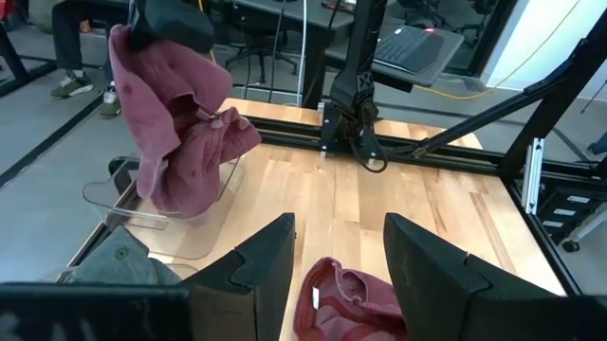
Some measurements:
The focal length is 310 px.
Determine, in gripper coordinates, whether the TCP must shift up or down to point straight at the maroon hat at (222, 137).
down
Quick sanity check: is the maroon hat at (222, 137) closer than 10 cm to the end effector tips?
no
